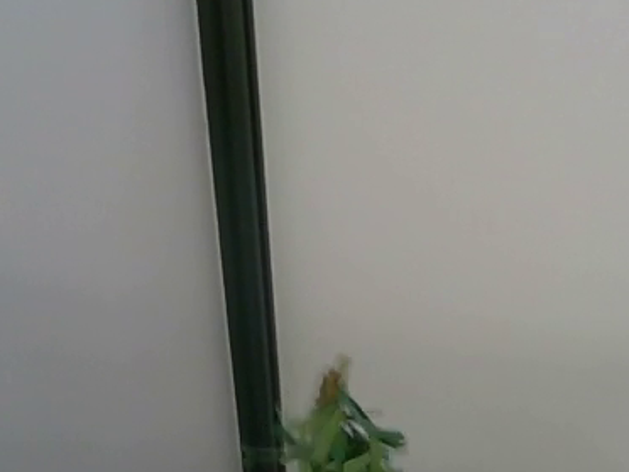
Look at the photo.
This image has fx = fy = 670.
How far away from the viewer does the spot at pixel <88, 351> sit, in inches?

14.6in, roughly.

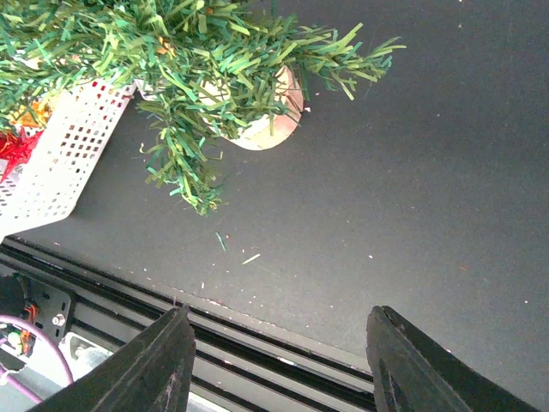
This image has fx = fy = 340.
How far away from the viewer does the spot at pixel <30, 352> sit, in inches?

17.9in, roughly.

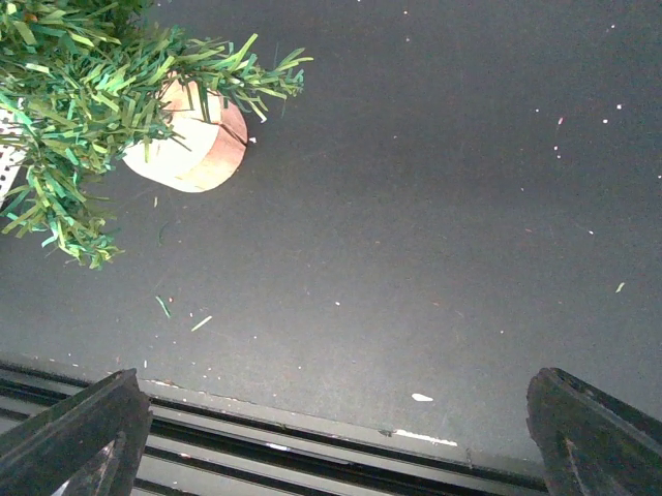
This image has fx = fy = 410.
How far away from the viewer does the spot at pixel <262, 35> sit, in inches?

14.3in, roughly.

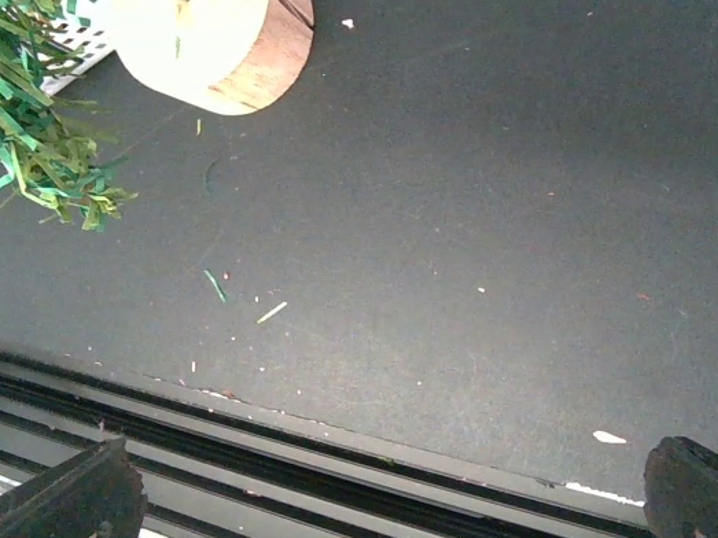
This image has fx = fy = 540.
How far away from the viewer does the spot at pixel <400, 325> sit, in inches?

11.5in, roughly.

